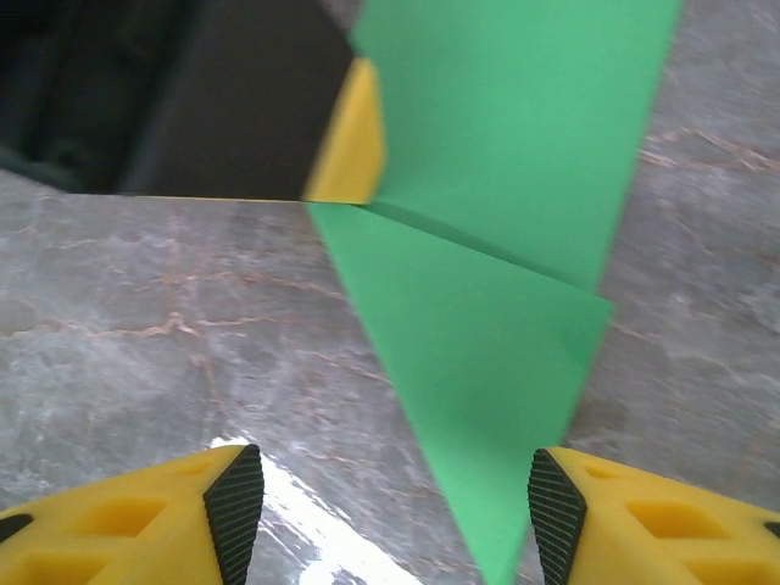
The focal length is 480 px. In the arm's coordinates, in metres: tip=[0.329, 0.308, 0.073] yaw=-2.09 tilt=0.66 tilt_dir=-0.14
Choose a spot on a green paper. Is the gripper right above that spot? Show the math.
Green paper: pixel (485, 344)
Going straight down, the gripper lands at: (445, 431)
Offset right in the picture ≈ 0.012 m
Offset up in the picture ≈ 0.027 m
Picture right, in the arm's axes = (cos(yaw), sin(yaw)) = (cos(-2.09), sin(-2.09)) = (-0.496, -0.868)
Picture up, in the arm's axes = (-sin(yaw), cos(yaw)) = (0.868, -0.496)
Move = offset right × picture right + offset up × picture up = 0.012 × (-0.496, -0.868) + 0.027 × (0.868, -0.496) = (0.017, -0.024) m
New position = tip + move = (0.329, 0.308) + (0.017, -0.024) = (0.346, 0.284) m
Distance to move = √(0.017² + (-0.024)²) = 0.029 m
Lined up (within 0.02 m)? 0.029 ≥ 0.02, so no
